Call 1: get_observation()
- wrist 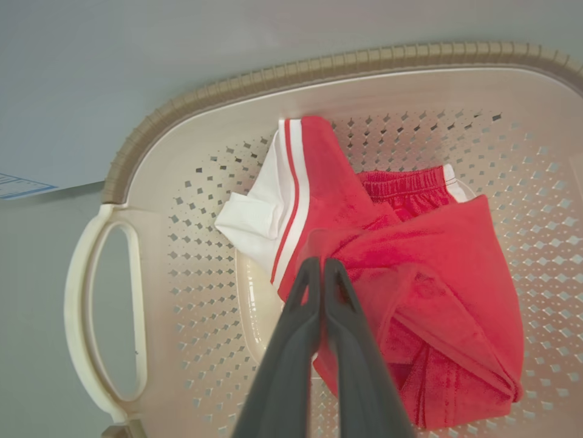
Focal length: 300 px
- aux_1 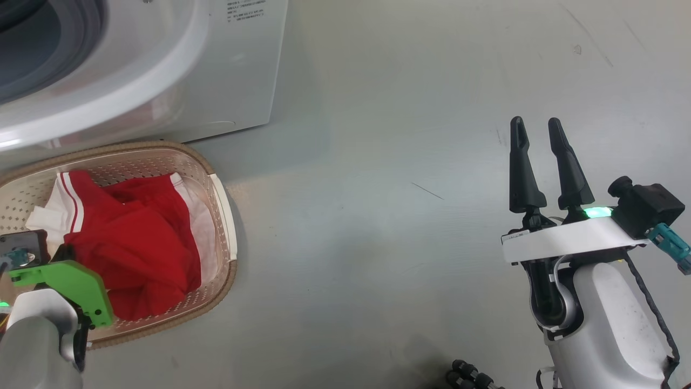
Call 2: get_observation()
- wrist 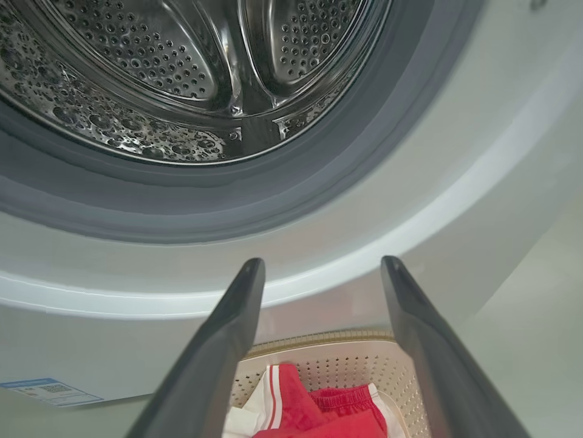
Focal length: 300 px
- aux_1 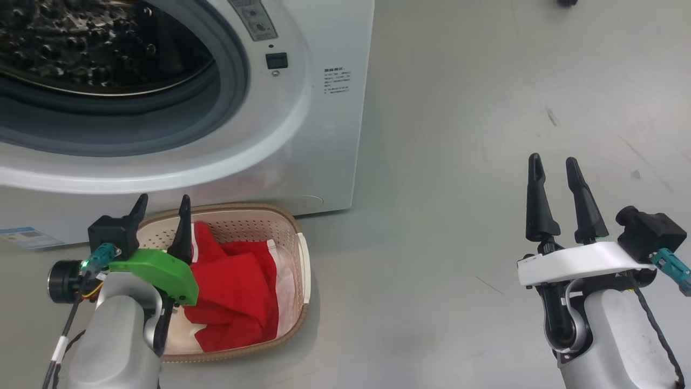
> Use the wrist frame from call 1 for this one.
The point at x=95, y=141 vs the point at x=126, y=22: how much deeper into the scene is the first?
2.2 inches
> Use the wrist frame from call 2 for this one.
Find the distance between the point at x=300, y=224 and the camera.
9.1 inches
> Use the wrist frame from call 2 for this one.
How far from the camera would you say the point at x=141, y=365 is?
12.8 inches
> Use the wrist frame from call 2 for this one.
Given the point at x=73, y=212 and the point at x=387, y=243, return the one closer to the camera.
the point at x=73, y=212
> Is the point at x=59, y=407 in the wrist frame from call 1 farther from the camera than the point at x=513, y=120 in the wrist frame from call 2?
yes
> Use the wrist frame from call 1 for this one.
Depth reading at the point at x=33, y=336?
9.6 inches
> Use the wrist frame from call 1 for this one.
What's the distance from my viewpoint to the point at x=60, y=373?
9.6 inches
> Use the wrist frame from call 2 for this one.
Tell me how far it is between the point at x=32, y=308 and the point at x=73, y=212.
4.2 inches
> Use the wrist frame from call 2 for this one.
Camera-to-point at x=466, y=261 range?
10.7 inches
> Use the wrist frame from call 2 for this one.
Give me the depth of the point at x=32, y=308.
9.5 inches
